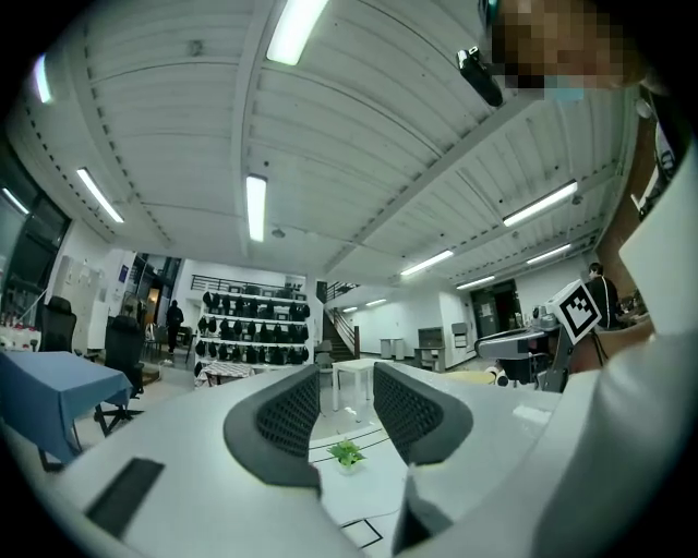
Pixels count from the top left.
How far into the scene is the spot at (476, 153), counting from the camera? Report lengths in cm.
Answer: Close to 111.7 cm.
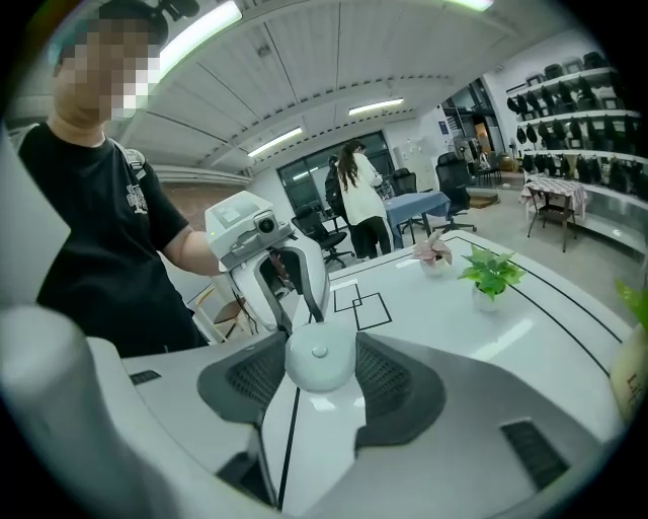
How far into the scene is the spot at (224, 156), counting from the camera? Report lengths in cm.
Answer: Close to 246.1 cm.
